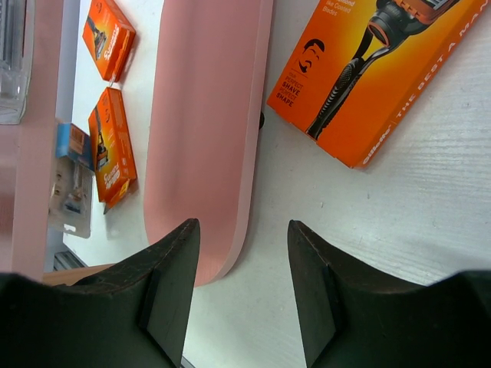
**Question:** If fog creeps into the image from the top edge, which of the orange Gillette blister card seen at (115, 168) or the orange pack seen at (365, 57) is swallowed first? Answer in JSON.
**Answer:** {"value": "the orange pack"}

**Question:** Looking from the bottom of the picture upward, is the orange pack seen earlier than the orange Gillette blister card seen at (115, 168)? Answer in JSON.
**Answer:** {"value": "no"}

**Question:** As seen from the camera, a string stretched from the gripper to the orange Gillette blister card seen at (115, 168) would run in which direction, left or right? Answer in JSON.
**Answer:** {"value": "left"}

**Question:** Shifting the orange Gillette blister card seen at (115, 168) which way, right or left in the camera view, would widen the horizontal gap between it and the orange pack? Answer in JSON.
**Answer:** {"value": "left"}

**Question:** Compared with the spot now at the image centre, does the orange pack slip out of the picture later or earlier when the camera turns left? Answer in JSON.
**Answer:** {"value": "earlier"}

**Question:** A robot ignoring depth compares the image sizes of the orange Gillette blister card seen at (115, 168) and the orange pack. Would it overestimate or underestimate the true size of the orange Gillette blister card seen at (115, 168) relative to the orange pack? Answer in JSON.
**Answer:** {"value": "underestimate"}

